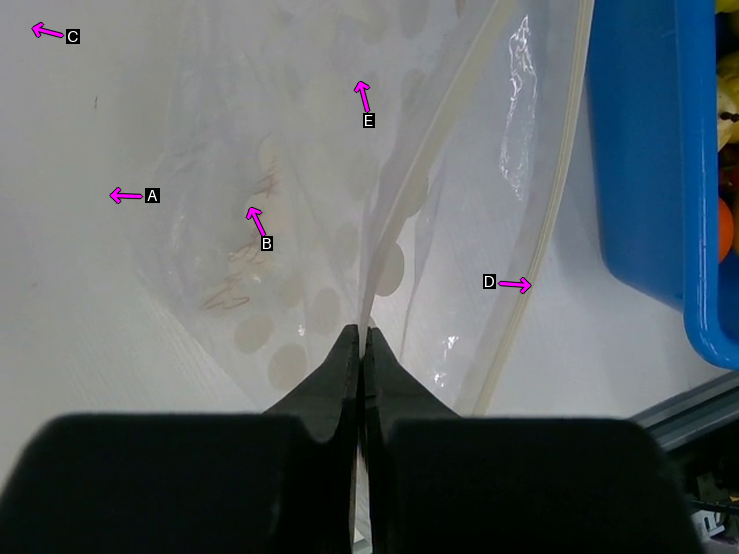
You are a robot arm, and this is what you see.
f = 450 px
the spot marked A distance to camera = 30.0 cm.
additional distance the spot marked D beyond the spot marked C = 8.7 cm.
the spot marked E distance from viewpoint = 31.1 cm.
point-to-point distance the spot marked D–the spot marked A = 31.3 cm.
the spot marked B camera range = 31.5 cm.
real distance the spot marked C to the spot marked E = 20.5 cm.
